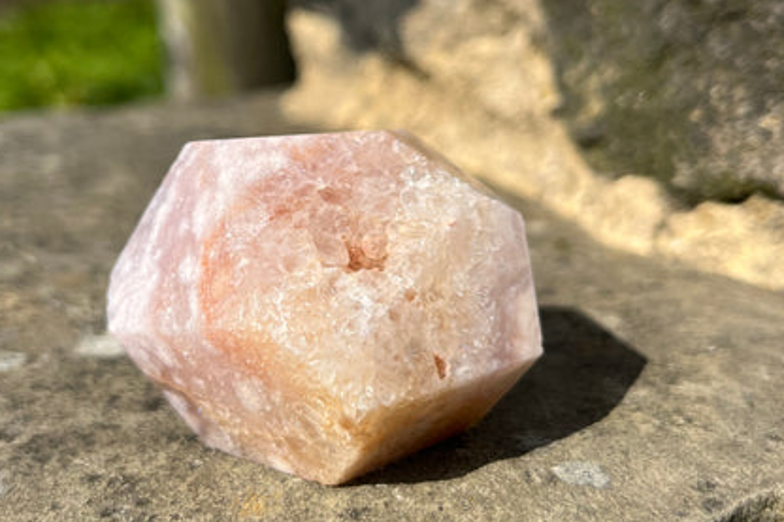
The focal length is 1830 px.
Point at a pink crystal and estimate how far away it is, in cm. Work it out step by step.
Location: (325, 300)
Opposite edges: (114, 281), (536, 315)
Size in the image = √((536 − 114)² + (315 − 281)²) = 423 px
Actual size ≈ 6.0 cm
Depth = focal length × actual size ÷ size in the image = 1830 × 6.0 ÷ 423 = 26.0 cm
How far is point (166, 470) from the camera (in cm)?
26.9
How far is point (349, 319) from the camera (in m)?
0.25
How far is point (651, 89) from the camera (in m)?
0.34
